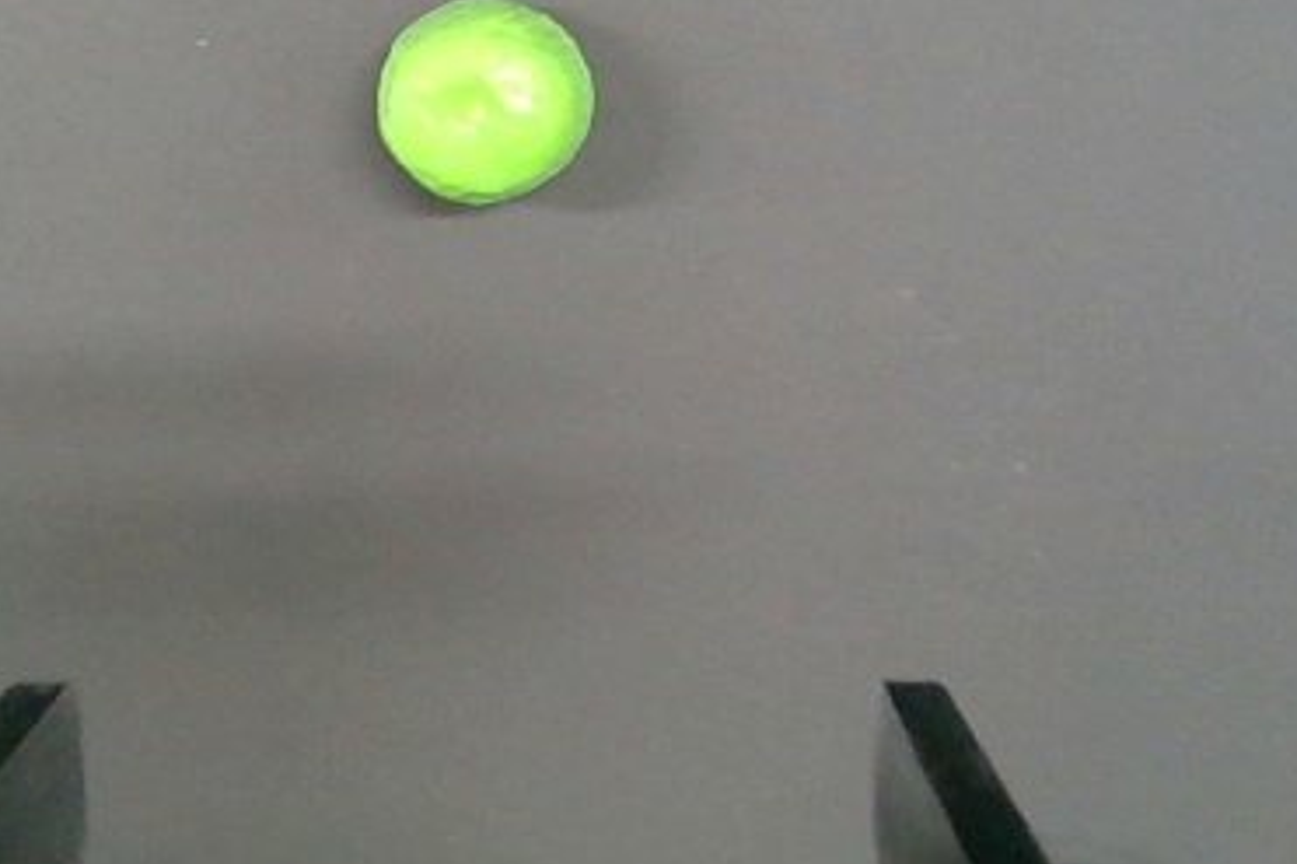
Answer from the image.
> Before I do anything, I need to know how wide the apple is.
76 mm
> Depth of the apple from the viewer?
452 mm
